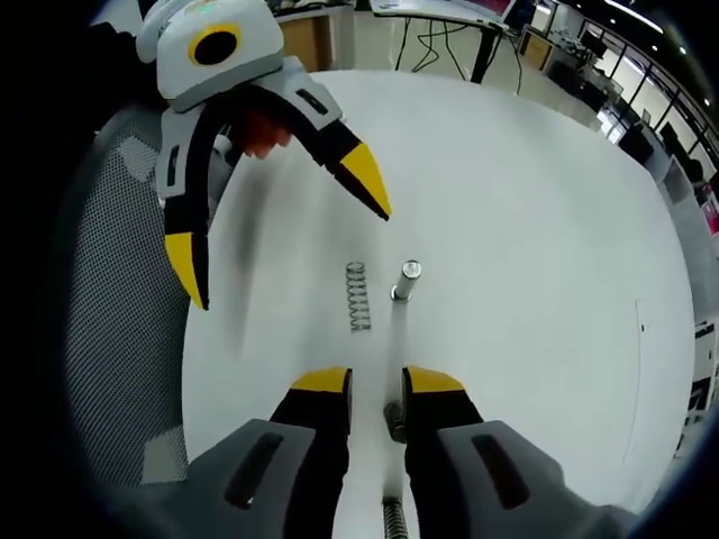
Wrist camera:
Estimate depth: point <366, 253>. (in centimeters)
Answer: 20.1 centimeters
Give me the range from the camera to point <299, 318>. (in centimeters)
Answer: 18.0 centimeters
For this image, determine the depth of point <535, 124>. (in centimeters)
Answer: 30.0 centimeters
I'd like to know the distance between point <244, 316> and point <366, 253>. (in centimeters)
Answer: 11.9 centimeters
Please determine how far apart point <357, 419> and point <276, 312> are. (in centimeters)
Answer: 10.6 centimeters
